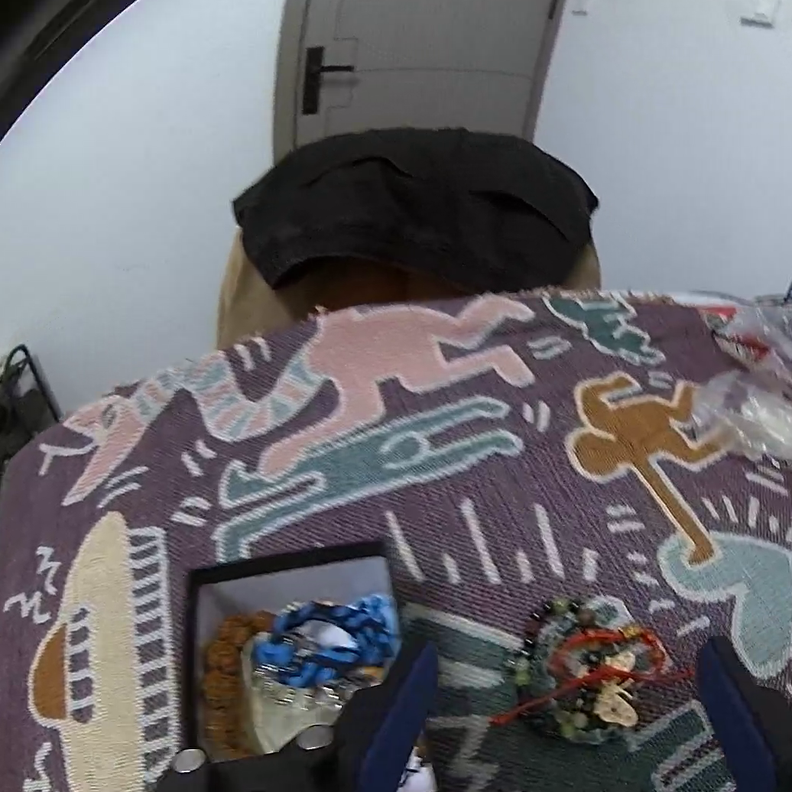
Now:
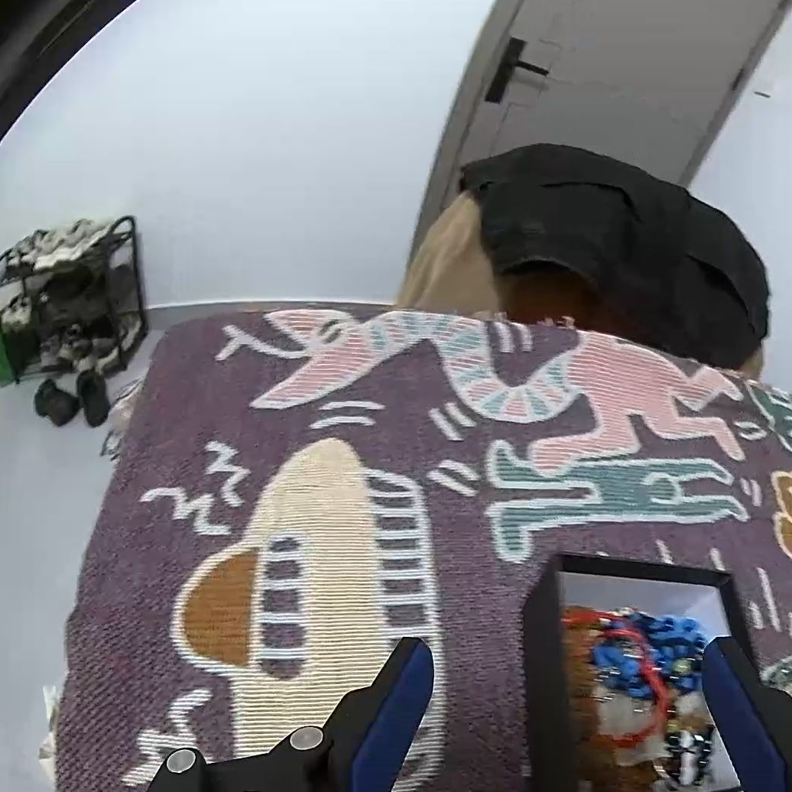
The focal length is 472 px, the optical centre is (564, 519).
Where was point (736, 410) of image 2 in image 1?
[530, 330]
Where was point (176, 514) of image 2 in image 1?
[22, 613]
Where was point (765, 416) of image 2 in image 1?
[572, 325]
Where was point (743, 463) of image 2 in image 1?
[530, 387]
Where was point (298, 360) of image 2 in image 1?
[90, 452]
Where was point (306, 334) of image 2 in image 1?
[92, 427]
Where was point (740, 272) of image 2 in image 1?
[531, 187]
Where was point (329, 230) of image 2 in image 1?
[200, 288]
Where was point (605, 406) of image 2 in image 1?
[351, 383]
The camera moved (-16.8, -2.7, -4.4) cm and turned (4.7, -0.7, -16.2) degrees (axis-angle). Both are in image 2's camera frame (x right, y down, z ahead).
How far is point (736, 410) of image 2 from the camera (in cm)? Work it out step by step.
Match in image 1: (530, 330)
Lens distortion: too large to triangulate
Estimated depth ≈ 47.7 cm
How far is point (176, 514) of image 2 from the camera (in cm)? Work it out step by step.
Match in image 1: (22, 613)
Lens distortion: too large to triangulate
Estimated depth ≈ 19.7 cm
